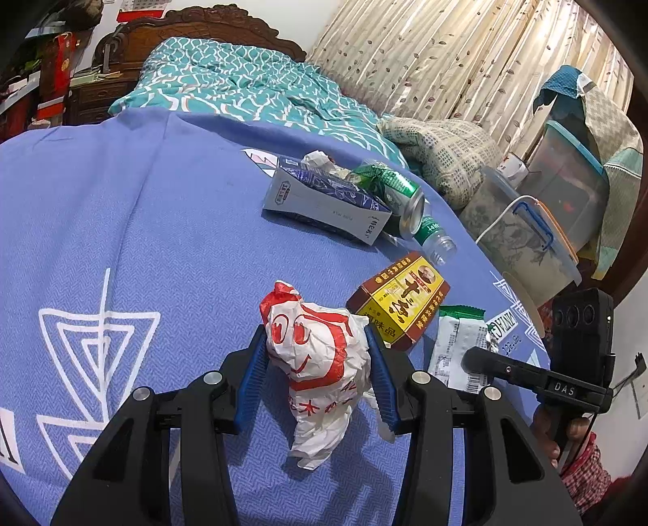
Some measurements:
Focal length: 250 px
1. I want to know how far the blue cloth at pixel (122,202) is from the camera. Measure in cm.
About 15.8 cm
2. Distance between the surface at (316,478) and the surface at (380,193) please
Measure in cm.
About 26.0 cm
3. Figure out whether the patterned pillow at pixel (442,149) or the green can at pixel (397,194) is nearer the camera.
The green can
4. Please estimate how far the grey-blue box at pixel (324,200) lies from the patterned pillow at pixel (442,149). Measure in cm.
About 65.6 cm
